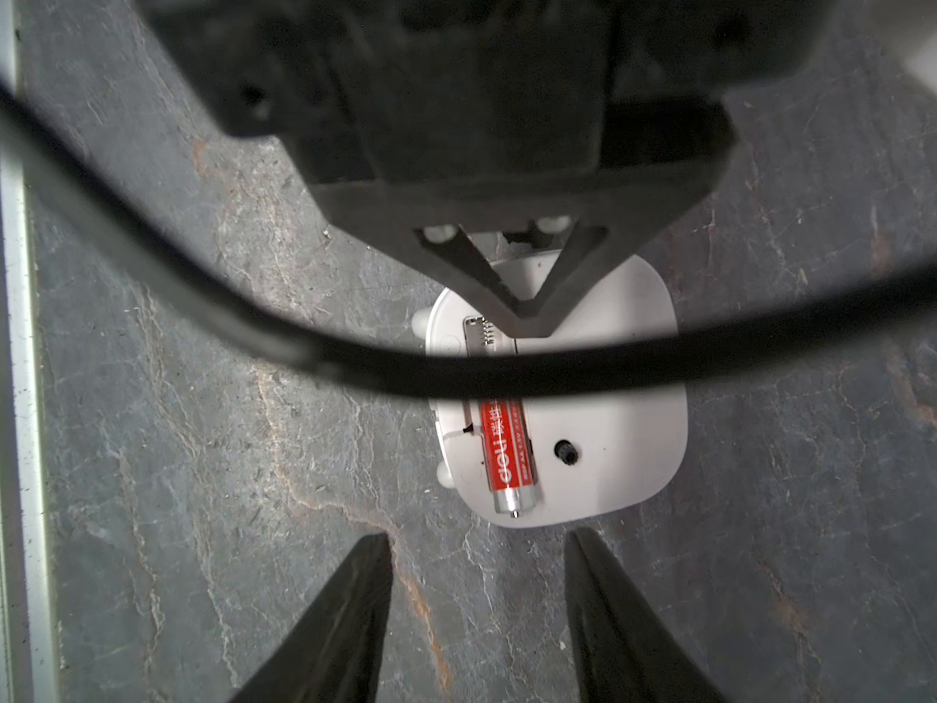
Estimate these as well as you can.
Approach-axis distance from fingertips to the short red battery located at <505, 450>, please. roughly 44 millimeters
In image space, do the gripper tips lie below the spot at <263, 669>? no
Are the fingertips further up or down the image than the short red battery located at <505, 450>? down
